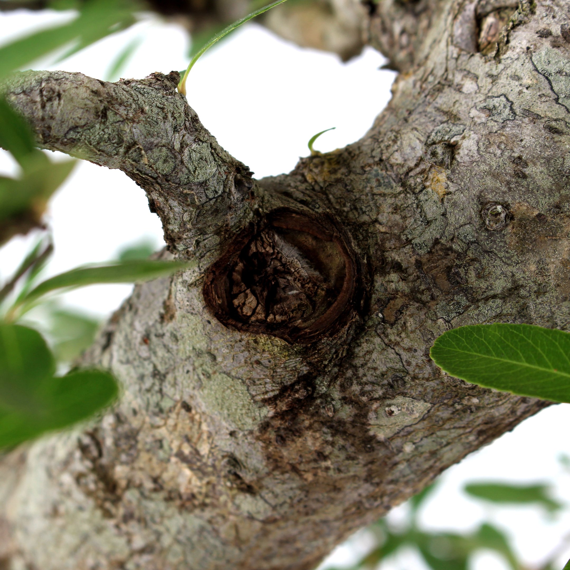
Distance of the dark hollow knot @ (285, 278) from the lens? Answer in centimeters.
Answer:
26 cm
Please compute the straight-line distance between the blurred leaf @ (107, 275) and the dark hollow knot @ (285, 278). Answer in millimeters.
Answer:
88 mm
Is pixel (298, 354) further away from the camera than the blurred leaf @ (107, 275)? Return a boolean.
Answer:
true
